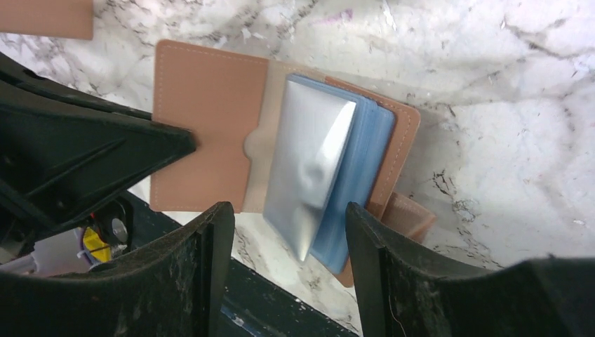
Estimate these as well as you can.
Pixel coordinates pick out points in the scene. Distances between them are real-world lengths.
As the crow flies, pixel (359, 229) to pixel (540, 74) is 9.8 centimeters.
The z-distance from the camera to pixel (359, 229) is 11.2 centimeters.
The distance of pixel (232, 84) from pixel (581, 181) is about 16.9 centimeters.
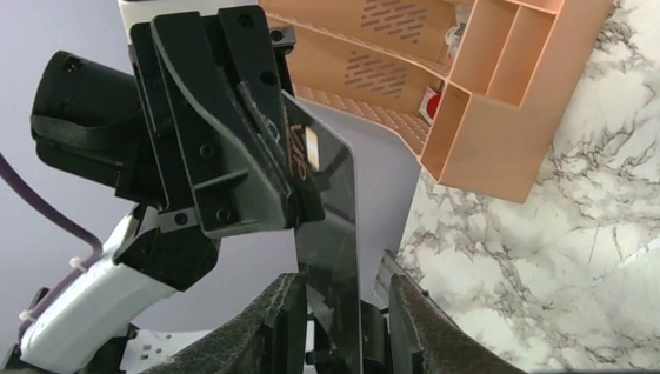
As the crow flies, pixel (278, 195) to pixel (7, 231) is 67.1 centimeters.
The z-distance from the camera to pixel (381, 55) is 70.7 centimeters.
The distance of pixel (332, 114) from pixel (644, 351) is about 53.9 centimeters.
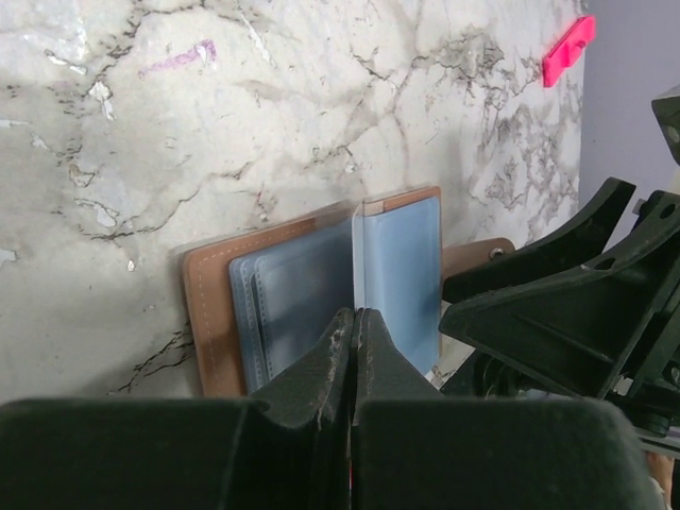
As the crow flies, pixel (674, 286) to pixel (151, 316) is 20.1 centimeters.
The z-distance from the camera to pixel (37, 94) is 10.7 centimeters.
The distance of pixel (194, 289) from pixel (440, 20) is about 19.8 centimeters.
